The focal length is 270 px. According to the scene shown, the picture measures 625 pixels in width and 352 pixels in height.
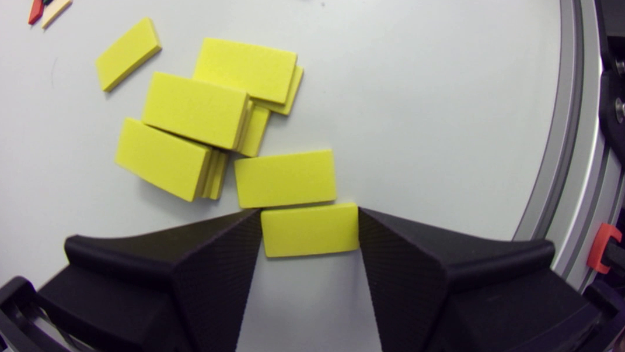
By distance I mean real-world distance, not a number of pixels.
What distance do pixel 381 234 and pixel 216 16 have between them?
124 millimetres

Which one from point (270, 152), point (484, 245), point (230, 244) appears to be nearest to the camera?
point (484, 245)

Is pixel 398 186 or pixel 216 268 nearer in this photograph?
pixel 216 268

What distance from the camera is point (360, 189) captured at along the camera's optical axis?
0.380ft

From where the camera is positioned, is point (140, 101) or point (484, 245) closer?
point (484, 245)

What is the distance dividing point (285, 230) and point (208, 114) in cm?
6.0

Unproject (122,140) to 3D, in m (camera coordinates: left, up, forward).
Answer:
(0.079, 0.013, 0.090)

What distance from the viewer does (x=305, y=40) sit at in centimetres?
10.6

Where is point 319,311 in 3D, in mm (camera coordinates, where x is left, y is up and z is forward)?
(-4, -70, 125)

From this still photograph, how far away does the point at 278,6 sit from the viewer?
0.339ft

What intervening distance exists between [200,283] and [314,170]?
0.063 m

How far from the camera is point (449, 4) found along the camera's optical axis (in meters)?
0.102

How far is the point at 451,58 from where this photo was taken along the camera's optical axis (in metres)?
0.107

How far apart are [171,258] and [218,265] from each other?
27 millimetres

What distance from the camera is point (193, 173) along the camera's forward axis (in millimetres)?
92

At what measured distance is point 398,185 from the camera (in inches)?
4.56

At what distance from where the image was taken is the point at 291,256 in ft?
0.396

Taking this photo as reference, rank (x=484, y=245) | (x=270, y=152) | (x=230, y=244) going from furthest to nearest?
1. (x=270, y=152)
2. (x=230, y=244)
3. (x=484, y=245)

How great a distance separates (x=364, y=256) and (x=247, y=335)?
0.263 ft

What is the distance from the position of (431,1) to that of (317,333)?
7.24 inches

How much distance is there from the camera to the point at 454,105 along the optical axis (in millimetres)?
110

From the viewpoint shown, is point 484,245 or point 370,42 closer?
point 484,245

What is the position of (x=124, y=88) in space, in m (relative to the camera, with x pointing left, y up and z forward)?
(0.100, 0.043, 0.108)
